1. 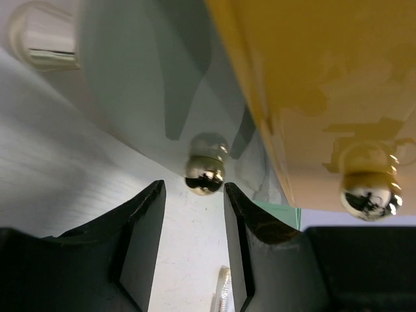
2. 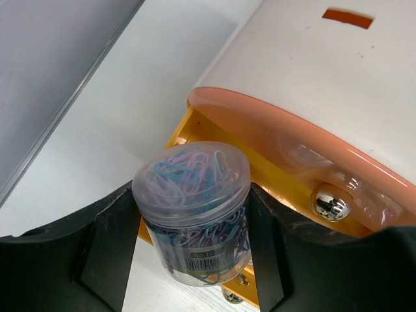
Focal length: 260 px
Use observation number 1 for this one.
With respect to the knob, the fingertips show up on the left side of the frame.
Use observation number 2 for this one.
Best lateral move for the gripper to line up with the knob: right.
